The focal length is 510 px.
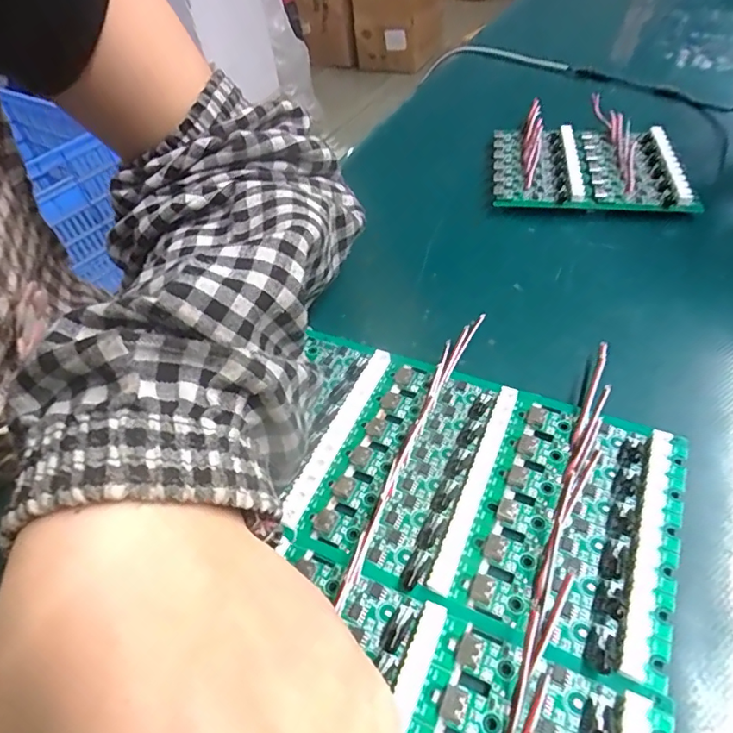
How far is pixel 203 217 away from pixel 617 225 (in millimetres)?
244

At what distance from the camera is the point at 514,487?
0.675 feet

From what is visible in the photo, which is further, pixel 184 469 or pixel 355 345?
pixel 355 345

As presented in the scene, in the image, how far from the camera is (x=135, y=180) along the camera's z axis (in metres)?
0.238

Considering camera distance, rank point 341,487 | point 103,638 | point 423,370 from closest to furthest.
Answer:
point 103,638 < point 341,487 < point 423,370

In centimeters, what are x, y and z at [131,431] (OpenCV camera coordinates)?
(-6.2, 1.7, 13.5)

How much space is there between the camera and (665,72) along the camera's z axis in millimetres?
378

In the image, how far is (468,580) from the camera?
0.608 ft

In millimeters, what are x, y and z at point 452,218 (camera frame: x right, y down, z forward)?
(60, -103, 358)

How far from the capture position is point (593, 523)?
0.635 feet

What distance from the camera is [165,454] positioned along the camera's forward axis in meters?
0.135

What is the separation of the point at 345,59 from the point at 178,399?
8.842 ft

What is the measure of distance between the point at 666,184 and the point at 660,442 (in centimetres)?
19.2

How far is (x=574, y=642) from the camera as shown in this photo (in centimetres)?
16.8

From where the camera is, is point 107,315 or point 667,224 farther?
point 667,224

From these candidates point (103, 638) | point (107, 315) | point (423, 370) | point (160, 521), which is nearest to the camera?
point (103, 638)

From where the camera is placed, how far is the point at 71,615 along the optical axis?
10.7 centimetres

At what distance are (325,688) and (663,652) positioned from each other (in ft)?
0.377

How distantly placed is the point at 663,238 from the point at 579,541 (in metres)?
0.213

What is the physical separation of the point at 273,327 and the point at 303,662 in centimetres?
10.7

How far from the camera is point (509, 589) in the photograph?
0.181m

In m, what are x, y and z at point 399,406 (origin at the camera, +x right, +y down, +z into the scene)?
(0.015, 0.019, 0.238)

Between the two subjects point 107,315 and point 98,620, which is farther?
point 107,315
